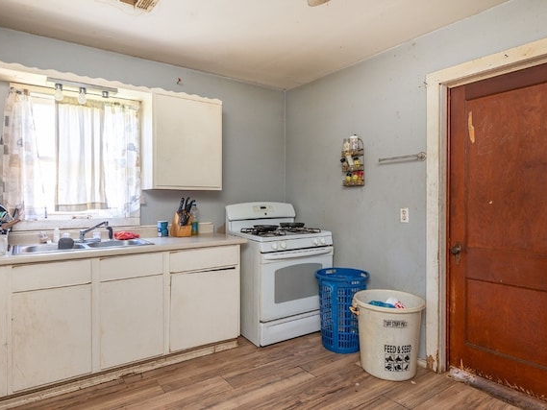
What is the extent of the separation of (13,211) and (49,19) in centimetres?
133

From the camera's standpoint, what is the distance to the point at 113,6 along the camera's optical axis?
208 cm

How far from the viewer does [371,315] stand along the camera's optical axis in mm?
2345

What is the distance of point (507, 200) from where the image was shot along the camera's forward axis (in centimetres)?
217

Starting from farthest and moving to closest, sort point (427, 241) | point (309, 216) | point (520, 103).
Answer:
1. point (309, 216)
2. point (427, 241)
3. point (520, 103)

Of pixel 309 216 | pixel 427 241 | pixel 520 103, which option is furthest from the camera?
pixel 309 216

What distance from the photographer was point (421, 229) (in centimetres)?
252

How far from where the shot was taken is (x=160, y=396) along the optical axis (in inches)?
81.7

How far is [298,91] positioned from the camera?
364 centimetres

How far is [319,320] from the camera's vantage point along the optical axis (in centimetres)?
308

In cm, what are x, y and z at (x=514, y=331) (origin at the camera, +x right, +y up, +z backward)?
(148, -78, -215)

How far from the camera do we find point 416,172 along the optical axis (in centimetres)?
254

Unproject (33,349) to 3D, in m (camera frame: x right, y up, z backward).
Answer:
(-1.41, -0.85, -1.96)

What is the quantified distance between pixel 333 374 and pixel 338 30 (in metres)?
2.41

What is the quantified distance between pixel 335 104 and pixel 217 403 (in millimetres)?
2588

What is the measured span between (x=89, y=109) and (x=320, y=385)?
2667 mm

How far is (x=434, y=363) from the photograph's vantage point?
2444mm

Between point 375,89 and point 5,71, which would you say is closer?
point 5,71

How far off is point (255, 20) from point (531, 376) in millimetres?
2819

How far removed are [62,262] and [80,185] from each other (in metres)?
0.84

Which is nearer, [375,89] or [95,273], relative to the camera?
[95,273]

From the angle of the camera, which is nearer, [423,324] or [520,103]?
[520,103]

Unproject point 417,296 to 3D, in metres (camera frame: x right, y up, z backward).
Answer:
(1.06, -0.67, -2.55)
